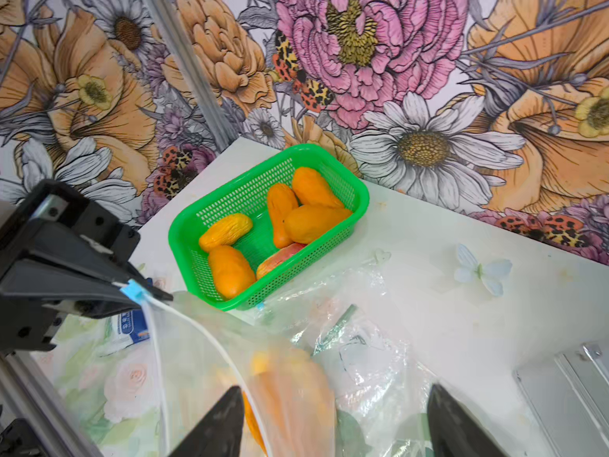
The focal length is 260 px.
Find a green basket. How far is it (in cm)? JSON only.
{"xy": [241, 196], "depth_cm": 60.3}
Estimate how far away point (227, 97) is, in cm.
73.1
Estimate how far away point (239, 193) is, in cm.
59.7
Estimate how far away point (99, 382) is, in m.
0.481
